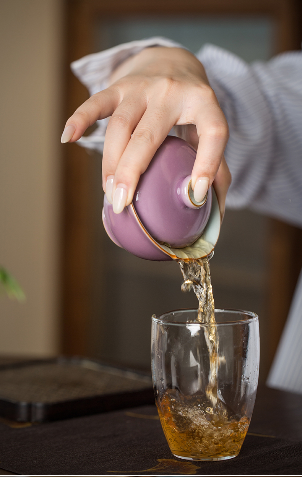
The glass cup at pixel <205, 380> length?
A: 6.4in
B: 3.5in
B
i wonder if the glass cup at pixel <205, 380> is wider than 1in
A: Yes
B: No
A
Give me the longest visible dimension of the glass cup rim at pixel <216, 323>.
A: 0.6in
B: 1.3in
C: 2.5in
C
